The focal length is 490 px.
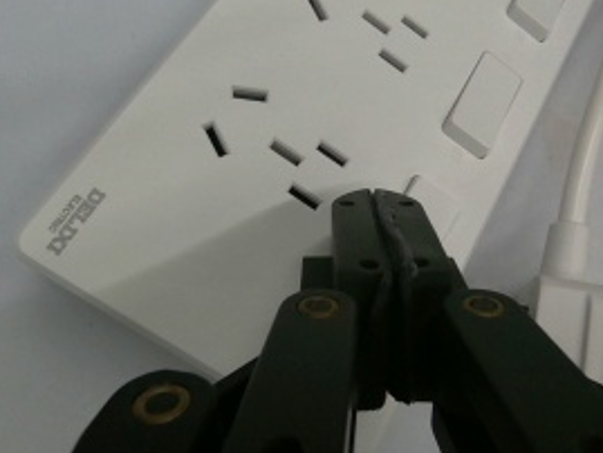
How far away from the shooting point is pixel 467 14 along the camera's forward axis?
0.428 ft

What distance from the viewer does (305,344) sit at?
0.07 m

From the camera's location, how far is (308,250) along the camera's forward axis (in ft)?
0.36

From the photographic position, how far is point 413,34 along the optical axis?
126mm

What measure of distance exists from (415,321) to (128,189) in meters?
0.07

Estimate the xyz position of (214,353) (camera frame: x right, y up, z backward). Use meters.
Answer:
(-0.018, -0.026, -0.101)

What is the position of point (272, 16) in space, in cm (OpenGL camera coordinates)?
(-0.7, 5.1, -11.8)

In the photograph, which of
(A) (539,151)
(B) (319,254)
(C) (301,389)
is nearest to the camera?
(C) (301,389)

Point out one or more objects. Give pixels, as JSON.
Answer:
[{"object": "small square rocker switch", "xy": [431, 207]}]

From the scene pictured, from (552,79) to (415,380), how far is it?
10.2 centimetres

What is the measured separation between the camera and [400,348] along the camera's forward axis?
7.7 cm

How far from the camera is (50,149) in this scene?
12.6cm

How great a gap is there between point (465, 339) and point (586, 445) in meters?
0.02

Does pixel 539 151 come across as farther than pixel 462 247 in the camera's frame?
Yes

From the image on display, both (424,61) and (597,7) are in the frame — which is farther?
(597,7)

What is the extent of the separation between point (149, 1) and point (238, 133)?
0.191 ft

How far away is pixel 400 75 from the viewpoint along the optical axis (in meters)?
0.12

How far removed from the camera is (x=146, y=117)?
10.7cm
